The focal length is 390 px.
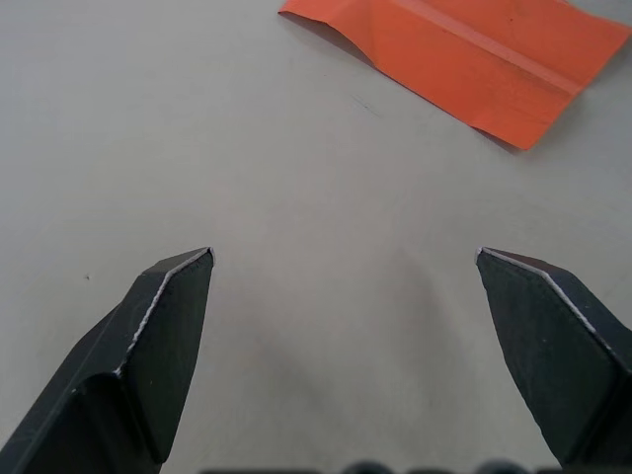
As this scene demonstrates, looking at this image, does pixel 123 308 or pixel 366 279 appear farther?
pixel 366 279

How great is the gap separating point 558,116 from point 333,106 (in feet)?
0.295

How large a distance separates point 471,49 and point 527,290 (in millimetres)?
127

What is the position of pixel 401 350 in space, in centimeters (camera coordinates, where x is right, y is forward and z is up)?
(2.7, 12.5, -3.7)

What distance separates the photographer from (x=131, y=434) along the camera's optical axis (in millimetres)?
62

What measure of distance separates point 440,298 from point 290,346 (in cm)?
5.2

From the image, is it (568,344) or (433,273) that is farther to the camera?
(433,273)

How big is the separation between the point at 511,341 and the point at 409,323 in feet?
0.146

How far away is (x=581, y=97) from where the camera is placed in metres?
0.161

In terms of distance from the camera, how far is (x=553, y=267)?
0.076 metres

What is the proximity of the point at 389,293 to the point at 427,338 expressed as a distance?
0.73 inches

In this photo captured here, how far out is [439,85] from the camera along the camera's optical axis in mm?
163

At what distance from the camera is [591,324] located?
6.2 cm

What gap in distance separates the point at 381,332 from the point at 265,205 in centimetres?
6.3

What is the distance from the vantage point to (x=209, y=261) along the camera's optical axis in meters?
0.097

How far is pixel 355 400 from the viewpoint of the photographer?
4.76 inches

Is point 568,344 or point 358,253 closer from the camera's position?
point 568,344

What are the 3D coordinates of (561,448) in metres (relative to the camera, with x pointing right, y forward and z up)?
(0.043, 0.068, -0.037)

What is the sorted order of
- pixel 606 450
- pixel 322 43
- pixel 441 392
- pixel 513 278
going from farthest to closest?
pixel 322 43
pixel 441 392
pixel 513 278
pixel 606 450

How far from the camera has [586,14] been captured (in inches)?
6.55

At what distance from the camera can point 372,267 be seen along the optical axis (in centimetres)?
13.6

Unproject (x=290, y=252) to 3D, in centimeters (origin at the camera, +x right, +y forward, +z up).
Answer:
(-0.9, 14.0, -0.6)

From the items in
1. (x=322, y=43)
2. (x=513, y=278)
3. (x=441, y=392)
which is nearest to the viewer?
(x=513, y=278)
